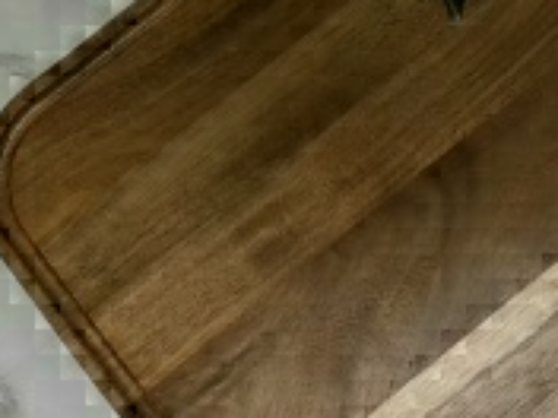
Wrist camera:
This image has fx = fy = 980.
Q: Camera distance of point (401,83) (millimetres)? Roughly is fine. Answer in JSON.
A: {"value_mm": 468}
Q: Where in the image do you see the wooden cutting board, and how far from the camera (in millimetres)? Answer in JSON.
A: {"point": [445, 251], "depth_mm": 454}
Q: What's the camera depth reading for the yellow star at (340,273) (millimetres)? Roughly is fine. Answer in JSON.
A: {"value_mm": null}
